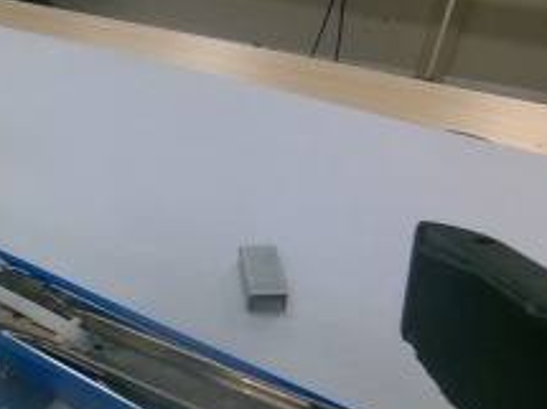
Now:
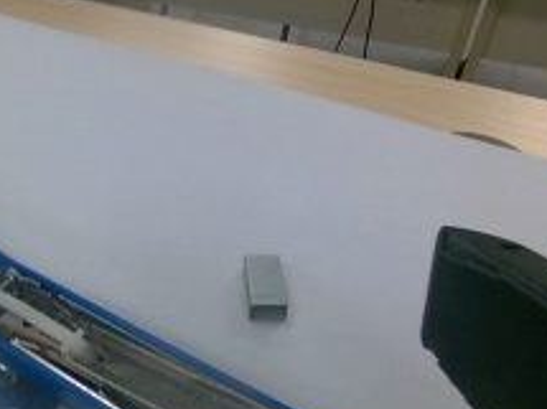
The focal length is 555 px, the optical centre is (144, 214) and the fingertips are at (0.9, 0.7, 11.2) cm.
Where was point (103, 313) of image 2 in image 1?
[99, 301]
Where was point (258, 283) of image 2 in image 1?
[256, 273]
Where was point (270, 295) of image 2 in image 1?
[269, 285]
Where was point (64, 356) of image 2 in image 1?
[60, 346]
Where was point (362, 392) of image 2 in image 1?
[370, 380]
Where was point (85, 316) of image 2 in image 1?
[80, 304]
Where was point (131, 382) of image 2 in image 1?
[133, 369]
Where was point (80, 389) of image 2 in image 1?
[80, 379]
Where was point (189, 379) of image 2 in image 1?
[195, 365]
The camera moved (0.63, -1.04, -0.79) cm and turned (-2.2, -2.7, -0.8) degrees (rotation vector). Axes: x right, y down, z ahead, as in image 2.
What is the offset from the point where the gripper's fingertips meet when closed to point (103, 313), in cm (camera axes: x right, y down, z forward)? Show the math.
In image 1: (99, 301)
Lens distortion: small
Without the rotation = (99, 301) rotated by (2.2, 2.7, 0.8) degrees = (124, 279)
Shift in y = 279 - 313 = -34 px
Pixels from centre = 279 - 214 = 65 px
Depth = (focal length * move down - pixels from centre * move ahead) / shift = (555 * (-1.04) - 65 * (-0.79)) / (-34) = (-577.2 - (-51.35)) / (-34) = -525.85 / (-34) = 15.5 cm
Right of the camera = (x - centre x) * depth / focal length = (103 - 144) * 15.5 / 555 = -1.1 cm
Down from the camera = (y - centre y) * depth / focal length = (313 - 214) * 15.5 / 555 = 2.8 cm
Offset = (right, down, depth) - fingertips = (-1.1, 2.8, 15.5) - (0.9, 0.7, 11.2) = (-2.0, 2.1, 4.3) cm
Between the fingers? no
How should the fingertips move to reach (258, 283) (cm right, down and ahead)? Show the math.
In image 1: (256, 273)
Lens distortion: small
Without the rotation = (256, 273) rotated by (2.2, 2.7, 0.8) degrees = (282, 254)
Shift in y = 254 - 283 = -29 px
Pixels from centre = 254 - 214 = 40 px
Depth = (focal length * move down - pixels from centre * move ahead) / shift = (555 * (-1.04) - 40 * (-0.79)) / (-29) = (-577.2 - (-31.6)) / (-29) = -545.6 / (-29) = 18.8 cm
Right of the camera = (x - centre x) * depth / focal length = (258 - 144) * 18.8 / 555 = 3.9 cm
Down from the camera = (y - centre y) * depth / focal length = (283 - 214) * 18.8 / 555 = 2.3 cm
Offset = (right, down, depth) - fingertips = (3.9, 2.3, 18.8) - (0.9, 0.7, 11.2) = (3.0, 1.6, 7.6) cm
Between the fingers? no
